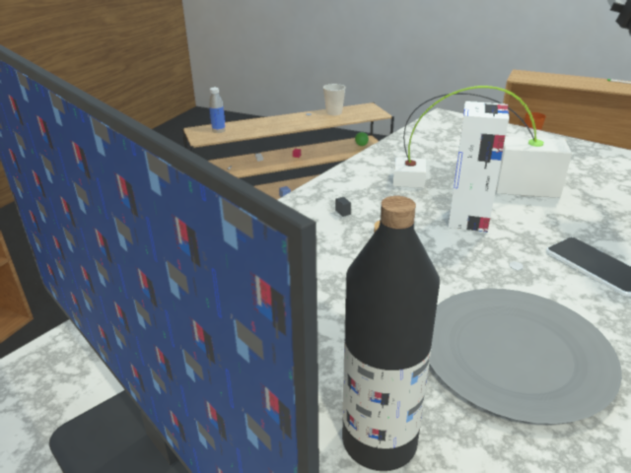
the block at (343, 206)/the bottle at (387, 340) closer to camera: The bottle.
depth of the box at (478, 165): 954 mm.
the plate at (524, 356) z-depth: 741 mm.
